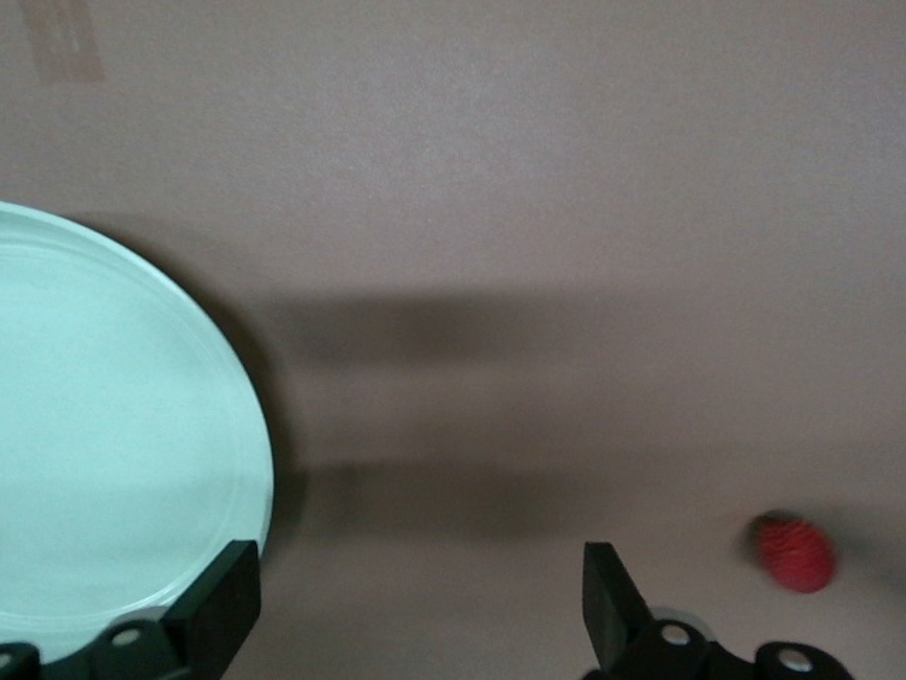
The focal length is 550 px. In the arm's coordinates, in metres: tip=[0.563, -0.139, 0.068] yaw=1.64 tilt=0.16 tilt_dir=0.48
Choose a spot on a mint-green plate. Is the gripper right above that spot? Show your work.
Mint-green plate: pixel (136, 468)
Where the gripper would land: (422, 452)
Offset right in the image ≈ -0.117 m
Offset up in the image ≈ 0.000 m
Image right, in the arm's axes = (cos(yaw), sin(yaw)) = (cos(1.64), sin(1.64)) = (-0.069, 0.998)
Image up, in the arm's axes = (-sin(yaw), cos(yaw)) = (-0.998, -0.069)
Move = offset right * image right + offset up * image up = -0.117 * (-0.069, 0.998) + 0.000 * (-0.998, -0.069) = (0.008, -0.117) m
Goal = tip + move = (0.563, -0.139) + (0.008, -0.117) = (0.571, -0.256) m
Distance to move = sqrt(0.008^2 + (-0.117)^2) = 0.117 m
Lined up (within 0.02 m)? 0.117 >= 0.02, so no
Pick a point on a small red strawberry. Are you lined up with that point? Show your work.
Small red strawberry: pixel (797, 556)
Where the gripper would land: (422, 452)
Offset right in the image ≈ 0.165 m
Offset up in the image ≈ -0.051 m
Image right, in the arm's axes = (cos(yaw), sin(yaw)) = (cos(1.64), sin(1.64)) = (-0.069, 0.998)
Image up, in the arm's axes = (-sin(yaw), cos(yaw)) = (-0.998, -0.069)
Move = offset right * image right + offset up * image up = 0.165 * (-0.069, 0.998) + (-0.051) * (-0.998, -0.069) = (0.040, 0.168) m
Goal = tip + move = (0.563, -0.139) + (0.040, 0.168) = (0.603, 0.029) m
Distance to move = sqrt(0.040^2 + 0.168^2) = 0.173 m
Lined up (within 0.02 m)? 0.173 >= 0.02, so no
